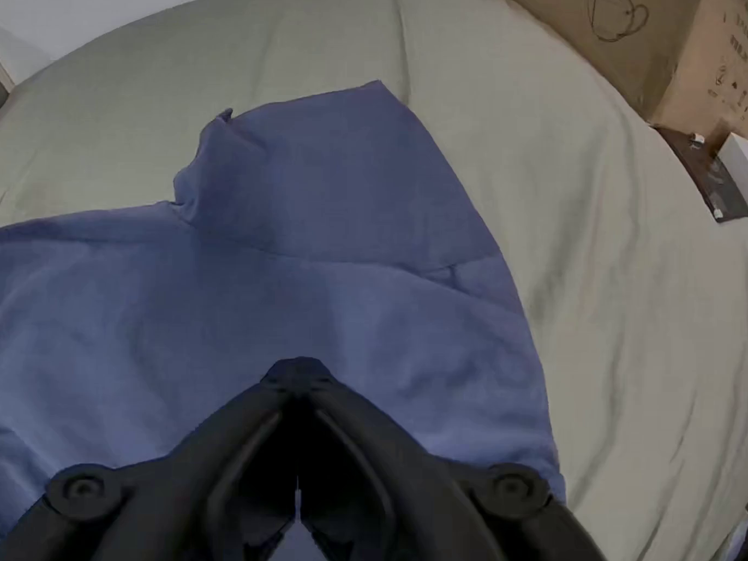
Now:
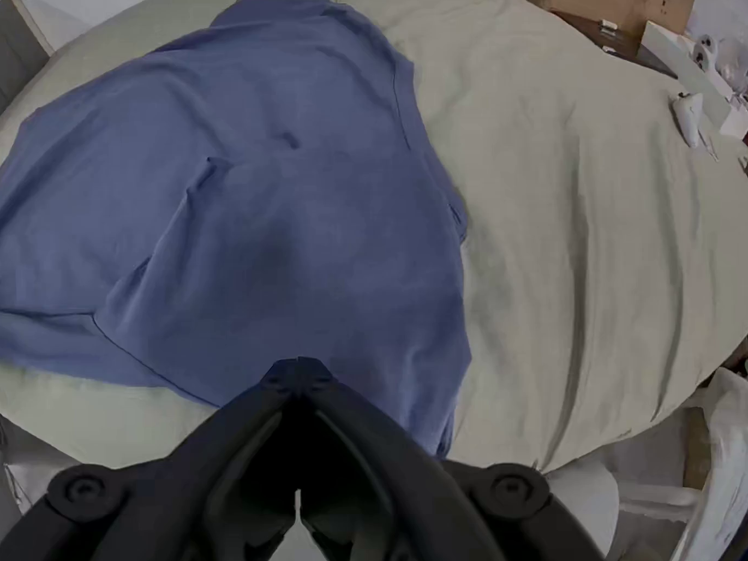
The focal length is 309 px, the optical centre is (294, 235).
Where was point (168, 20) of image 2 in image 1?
[122, 90]
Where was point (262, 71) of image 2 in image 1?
hidden
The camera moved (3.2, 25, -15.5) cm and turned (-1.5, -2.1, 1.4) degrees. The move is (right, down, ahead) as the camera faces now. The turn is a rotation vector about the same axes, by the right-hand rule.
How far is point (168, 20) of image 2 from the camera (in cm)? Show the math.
Match in image 1: (122, 90)
Lens distortion: too large to triangulate
Estimated depth ≈ 52.4 cm
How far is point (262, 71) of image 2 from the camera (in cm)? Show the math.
Match in image 1: hidden, so can't triangulate
Estimated depth ≈ 31.0 cm
